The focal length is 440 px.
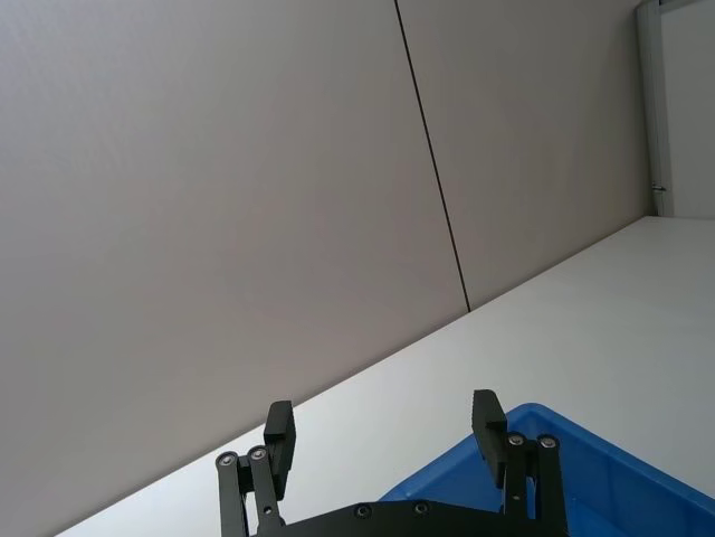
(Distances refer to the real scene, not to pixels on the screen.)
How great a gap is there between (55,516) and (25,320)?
0.207 meters

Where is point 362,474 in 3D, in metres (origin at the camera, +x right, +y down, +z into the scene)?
(0.003, 0.202, 0.417)

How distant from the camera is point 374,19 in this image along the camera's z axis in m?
0.533

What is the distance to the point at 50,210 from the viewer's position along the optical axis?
1.355 ft

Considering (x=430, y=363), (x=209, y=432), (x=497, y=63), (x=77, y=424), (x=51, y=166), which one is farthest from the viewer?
(x=497, y=63)

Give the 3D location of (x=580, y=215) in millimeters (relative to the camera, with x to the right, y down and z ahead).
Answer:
(373, -79, 739)

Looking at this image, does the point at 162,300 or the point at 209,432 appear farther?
the point at 209,432

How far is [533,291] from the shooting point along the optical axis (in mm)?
663

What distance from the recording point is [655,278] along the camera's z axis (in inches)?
23.66

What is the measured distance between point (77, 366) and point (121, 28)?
334 mm

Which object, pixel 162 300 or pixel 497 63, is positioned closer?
pixel 162 300

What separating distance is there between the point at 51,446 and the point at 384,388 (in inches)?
13.96

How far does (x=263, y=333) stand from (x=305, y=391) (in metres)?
0.098

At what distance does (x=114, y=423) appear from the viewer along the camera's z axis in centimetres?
46.2

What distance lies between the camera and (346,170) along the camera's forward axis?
0.545 metres

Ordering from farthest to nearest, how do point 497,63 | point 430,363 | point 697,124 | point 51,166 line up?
point 697,124, point 497,63, point 430,363, point 51,166

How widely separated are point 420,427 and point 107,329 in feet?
1.105

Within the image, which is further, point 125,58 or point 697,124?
point 697,124

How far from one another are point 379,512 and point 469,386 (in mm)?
396

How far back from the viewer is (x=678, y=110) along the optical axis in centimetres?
68.2

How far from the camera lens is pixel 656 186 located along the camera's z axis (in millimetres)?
757

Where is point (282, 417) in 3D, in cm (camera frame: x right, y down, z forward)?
(-3.0, 6.0, 17.1)

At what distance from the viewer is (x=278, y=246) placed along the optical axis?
519 mm
